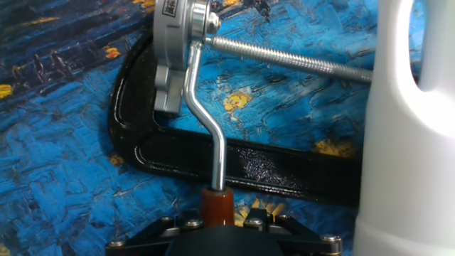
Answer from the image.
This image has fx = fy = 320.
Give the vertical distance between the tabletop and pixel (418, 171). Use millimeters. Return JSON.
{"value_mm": 94}

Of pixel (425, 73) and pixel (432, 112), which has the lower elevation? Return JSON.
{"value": "pixel (425, 73)"}

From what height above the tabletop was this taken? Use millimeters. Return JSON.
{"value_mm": 300}

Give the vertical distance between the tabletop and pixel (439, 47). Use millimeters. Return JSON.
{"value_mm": 84}

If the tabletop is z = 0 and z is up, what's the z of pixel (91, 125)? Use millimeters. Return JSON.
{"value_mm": 0}

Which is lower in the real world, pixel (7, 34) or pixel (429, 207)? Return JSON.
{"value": "pixel (7, 34)"}

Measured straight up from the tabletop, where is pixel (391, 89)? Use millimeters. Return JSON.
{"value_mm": 83}

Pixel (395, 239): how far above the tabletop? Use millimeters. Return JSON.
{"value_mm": 85}

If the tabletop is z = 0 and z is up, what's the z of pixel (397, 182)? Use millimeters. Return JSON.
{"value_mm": 84}

